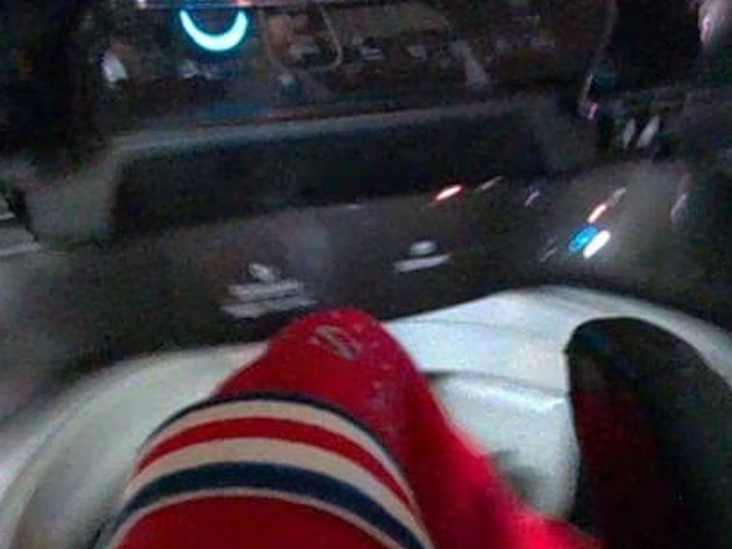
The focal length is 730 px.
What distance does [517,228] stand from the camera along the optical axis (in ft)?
1.416

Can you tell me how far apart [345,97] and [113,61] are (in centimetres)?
10.7

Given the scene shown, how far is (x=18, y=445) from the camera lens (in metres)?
0.349

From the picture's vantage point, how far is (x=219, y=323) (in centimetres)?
40.2

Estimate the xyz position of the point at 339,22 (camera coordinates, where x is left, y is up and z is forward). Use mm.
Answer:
(12, 118, 344)

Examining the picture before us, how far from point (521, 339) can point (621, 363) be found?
410mm

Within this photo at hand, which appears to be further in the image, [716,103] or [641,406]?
[716,103]

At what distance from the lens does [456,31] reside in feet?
1.189

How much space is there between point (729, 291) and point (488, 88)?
19.9 cm

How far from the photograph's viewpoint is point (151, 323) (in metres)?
0.387

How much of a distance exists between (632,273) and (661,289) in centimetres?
2.2

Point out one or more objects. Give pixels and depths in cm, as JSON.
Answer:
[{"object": "control panel", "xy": [341, 42], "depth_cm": 35.0}]

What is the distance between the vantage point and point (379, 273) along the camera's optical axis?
421 millimetres

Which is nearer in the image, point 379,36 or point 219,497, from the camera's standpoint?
point 219,497

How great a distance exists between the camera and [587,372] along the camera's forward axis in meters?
0.087

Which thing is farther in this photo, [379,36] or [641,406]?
[379,36]

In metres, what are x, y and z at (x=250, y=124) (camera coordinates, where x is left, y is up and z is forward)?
(0.055, 0.072, 0.357)

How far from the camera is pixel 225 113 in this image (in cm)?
35.0
